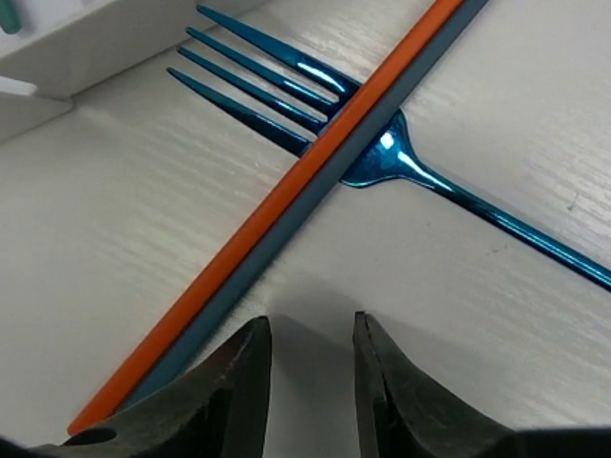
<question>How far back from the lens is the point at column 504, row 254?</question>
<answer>about 14.1 centimetres</answer>
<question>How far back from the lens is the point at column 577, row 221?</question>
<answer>about 13.7 centimetres</answer>
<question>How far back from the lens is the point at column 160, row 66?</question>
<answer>about 15.0 centimetres</answer>
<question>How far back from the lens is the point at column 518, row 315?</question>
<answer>about 14.2 centimetres</answer>
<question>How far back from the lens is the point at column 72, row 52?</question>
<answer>about 12.5 centimetres</answer>
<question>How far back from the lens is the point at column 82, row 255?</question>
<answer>about 16.0 centimetres</answer>
